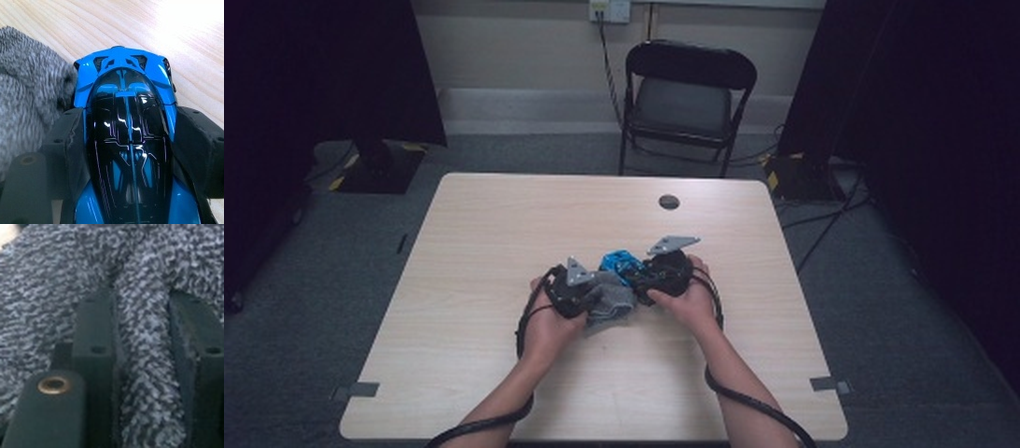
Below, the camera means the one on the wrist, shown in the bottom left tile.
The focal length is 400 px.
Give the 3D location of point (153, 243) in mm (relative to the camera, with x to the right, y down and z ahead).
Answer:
(10, -22, 91)

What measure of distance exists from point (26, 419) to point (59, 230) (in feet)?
0.173

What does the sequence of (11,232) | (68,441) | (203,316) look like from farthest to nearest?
(11,232), (203,316), (68,441)

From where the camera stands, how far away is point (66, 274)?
3.60 inches

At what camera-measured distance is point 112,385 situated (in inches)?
2.74

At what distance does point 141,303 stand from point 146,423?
0.026 metres

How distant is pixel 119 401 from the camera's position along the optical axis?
0.077m

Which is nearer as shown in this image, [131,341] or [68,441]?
[68,441]

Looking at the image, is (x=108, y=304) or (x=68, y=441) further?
(x=108, y=304)

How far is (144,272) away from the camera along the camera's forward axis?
8.8cm

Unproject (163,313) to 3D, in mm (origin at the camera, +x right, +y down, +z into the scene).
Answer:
(11, -5, 85)

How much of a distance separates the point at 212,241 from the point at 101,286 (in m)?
0.027

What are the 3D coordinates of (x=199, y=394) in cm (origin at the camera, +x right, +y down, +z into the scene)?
(1.5, 1.0, 6.9)

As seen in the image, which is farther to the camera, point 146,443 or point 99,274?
point 99,274

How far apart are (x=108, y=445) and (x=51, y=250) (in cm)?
4.7

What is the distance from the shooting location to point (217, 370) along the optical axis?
0.068m

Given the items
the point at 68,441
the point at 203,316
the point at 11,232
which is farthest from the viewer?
the point at 11,232

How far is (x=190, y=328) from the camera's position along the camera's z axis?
2.94 inches

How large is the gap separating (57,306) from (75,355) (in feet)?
0.081

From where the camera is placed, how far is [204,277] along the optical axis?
8.8 centimetres

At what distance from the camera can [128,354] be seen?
0.266ft

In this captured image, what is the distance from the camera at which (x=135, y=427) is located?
0.074 metres

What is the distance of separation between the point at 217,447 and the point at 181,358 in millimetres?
17
